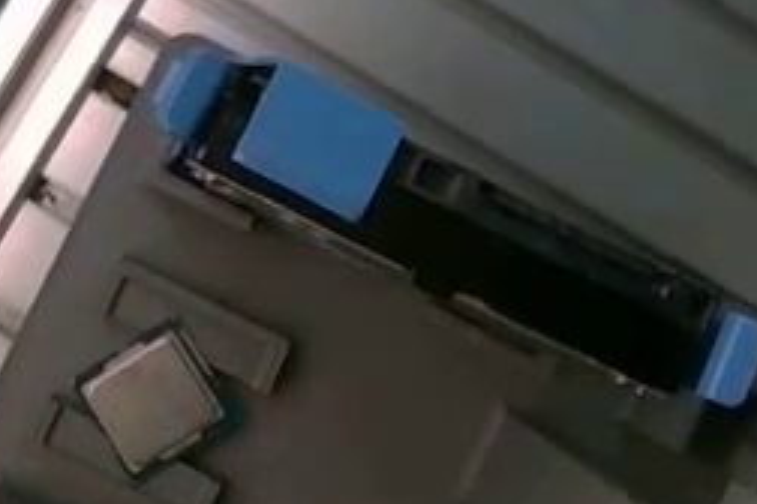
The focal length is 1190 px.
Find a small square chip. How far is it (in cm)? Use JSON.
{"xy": [154, 397], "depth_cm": 35.2}
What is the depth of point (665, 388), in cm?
21.9
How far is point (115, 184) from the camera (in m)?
0.367
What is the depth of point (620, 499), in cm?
24.9
